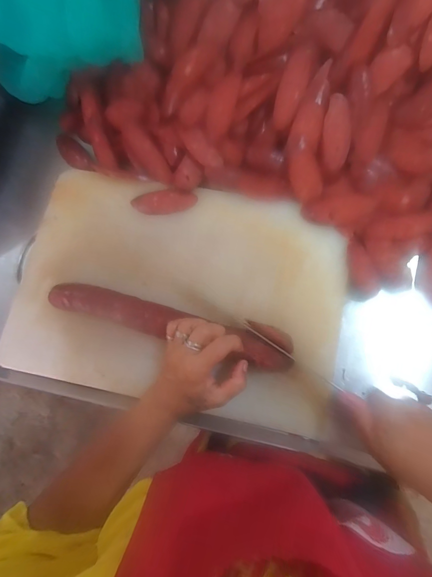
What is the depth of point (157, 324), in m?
0.380
